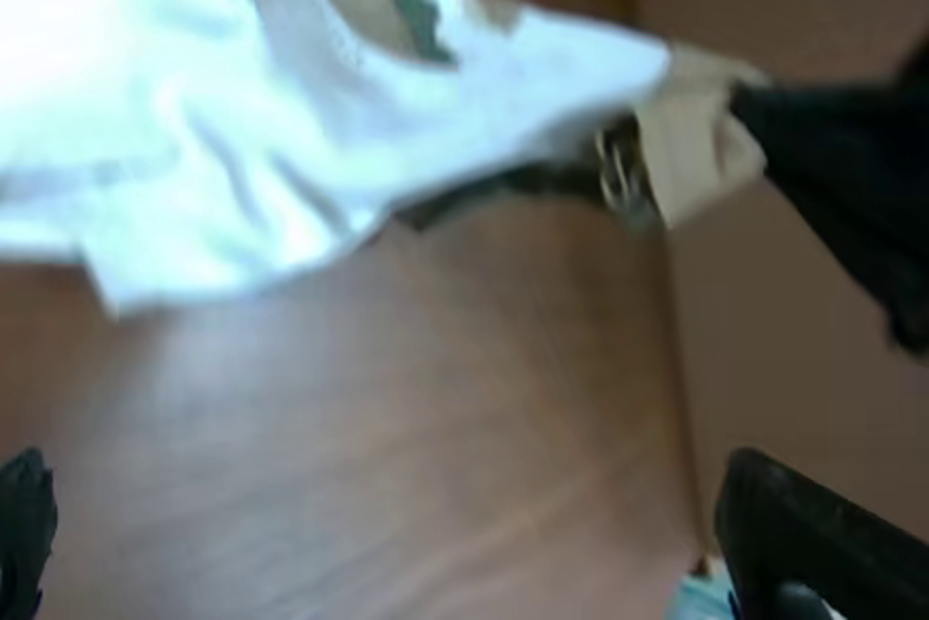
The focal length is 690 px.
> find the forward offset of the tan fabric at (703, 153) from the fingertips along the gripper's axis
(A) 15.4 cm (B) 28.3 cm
(A)
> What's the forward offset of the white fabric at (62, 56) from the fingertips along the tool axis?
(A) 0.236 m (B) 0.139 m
(B)
